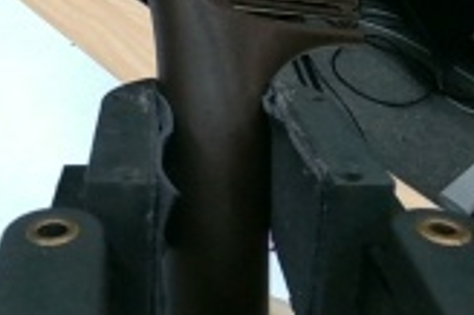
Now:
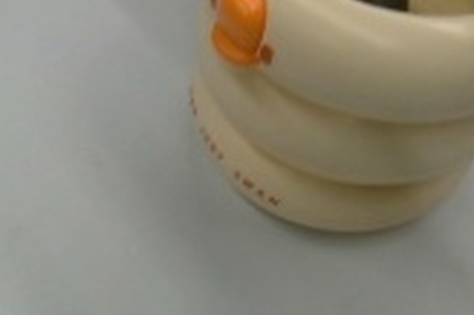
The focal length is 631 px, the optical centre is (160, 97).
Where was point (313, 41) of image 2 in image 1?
out of view
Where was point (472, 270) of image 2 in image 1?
out of view
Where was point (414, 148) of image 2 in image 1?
out of view
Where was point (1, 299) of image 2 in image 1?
out of view
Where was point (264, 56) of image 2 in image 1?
out of view
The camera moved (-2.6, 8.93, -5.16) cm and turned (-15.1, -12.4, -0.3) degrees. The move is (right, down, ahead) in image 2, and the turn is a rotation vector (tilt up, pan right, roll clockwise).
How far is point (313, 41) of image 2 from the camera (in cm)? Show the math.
Same point in image 1: out of view, so can't triangulate
Depth ≈ 14.6 cm
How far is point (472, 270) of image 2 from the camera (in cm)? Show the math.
Same point in image 1: out of view, so can't triangulate
Depth ≈ 20.9 cm
